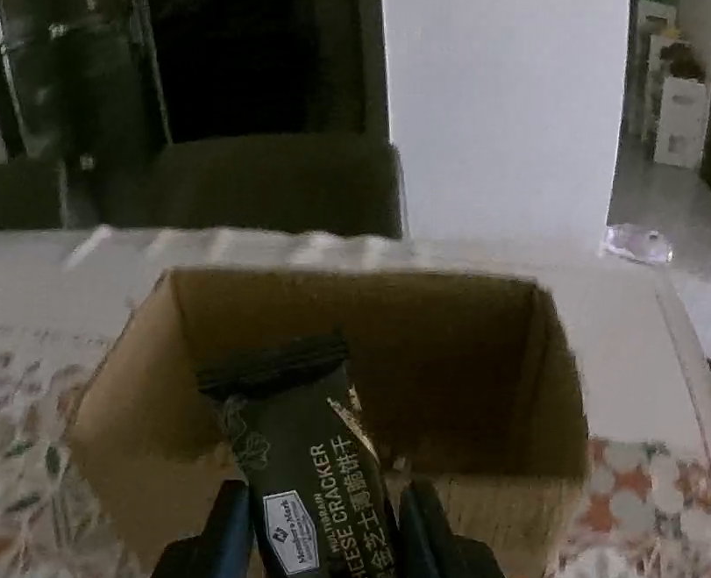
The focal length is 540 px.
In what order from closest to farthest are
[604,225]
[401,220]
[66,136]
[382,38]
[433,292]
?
1. [433,292]
2. [401,220]
3. [382,38]
4. [604,225]
5. [66,136]

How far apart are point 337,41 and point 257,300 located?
1.258 meters

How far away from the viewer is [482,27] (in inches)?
45.34

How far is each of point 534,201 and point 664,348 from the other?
96.1cm

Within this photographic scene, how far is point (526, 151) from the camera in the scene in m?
1.294

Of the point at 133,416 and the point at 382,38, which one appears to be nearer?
the point at 133,416

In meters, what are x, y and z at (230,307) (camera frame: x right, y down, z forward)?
(-0.078, 0.011, 0.330)

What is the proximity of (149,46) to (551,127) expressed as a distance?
1.166 meters

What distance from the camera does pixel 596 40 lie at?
1.102m

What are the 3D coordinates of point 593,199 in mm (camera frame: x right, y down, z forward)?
(628, -247, 1322)

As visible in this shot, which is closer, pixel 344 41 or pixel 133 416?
pixel 133 416

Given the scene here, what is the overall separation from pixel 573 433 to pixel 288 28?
1.490m

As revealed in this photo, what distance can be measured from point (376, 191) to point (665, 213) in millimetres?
2345

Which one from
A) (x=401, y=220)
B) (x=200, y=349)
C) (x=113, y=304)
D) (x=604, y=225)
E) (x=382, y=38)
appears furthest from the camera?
(x=604, y=225)

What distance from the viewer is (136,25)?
139.5cm

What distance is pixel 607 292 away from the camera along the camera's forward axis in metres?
0.546

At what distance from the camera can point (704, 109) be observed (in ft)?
8.804

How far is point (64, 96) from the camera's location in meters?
1.600

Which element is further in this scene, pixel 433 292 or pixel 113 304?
pixel 113 304

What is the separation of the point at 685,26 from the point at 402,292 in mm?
3842

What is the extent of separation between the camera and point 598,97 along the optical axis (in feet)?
3.862

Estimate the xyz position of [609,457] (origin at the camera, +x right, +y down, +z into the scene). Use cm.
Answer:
(19.4, 12.2, 36.2)

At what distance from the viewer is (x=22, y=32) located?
4.835ft
